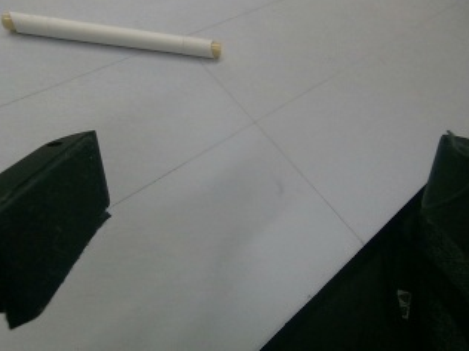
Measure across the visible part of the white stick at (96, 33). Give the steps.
Real span ≈ 14.6 cm
Edge pixels: (1, 20), (220, 51)
Apparent span = √((220 − 1)² + (51 − 20)²) = 221 px
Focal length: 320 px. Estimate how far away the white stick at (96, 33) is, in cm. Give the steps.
Depth = focal length × real span / apparent span = 320 × 14.6 / 221 = 21.1 cm
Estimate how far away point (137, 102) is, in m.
0.213
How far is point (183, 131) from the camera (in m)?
0.211
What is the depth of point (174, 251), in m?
0.175
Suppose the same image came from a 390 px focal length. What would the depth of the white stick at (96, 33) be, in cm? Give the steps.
Depth = focal length × real span / apparent span = 390 × 14.6 / 221 = 25.8 cm
